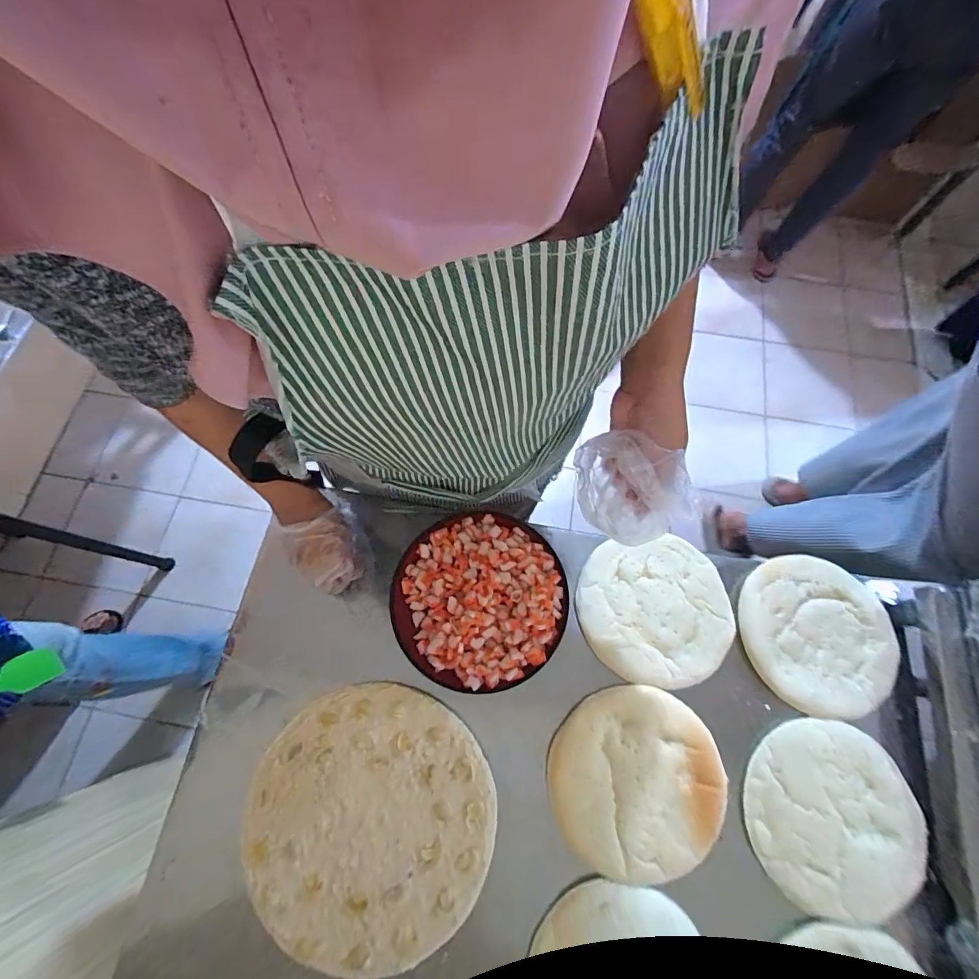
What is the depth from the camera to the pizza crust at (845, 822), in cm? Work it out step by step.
Edges: (837, 721), (837, 922)
Actual span across the line of sight ~ 23.2 cm
Apparent span = 922 - 721 = 201 px
Focal length ~ 440 px
Distance = focal length * actual span / apparent span = 440 * 23.2 / 201 = 50.8 cm
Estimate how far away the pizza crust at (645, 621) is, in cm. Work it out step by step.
Edges: (575, 611), (733, 611)
Actual span across the line of sight ~ 20.8 cm
Apparent span = 733 - 575 = 158 px
Distance = focal length * actual span / apparent span = 440 * 20.8 / 158 = 57.9 cm
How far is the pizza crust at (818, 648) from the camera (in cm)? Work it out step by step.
Edges: (818, 558), (818, 718)
Actual span across the line of sight ~ 21.0 cm
Apparent span = 718 - 558 = 160 px
Distance = focal length * actual span / apparent span = 440 * 21.0 / 160 = 57.8 cm
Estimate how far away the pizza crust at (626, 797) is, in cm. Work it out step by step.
Edges: (636, 685), (636, 885)
Actual span across the line of sight ~ 23.4 cm
Apparent span = 885 - 685 = 200 px
Distance = focal length * actual span / apparent span = 440 * 23.4 / 200 = 51.5 cm
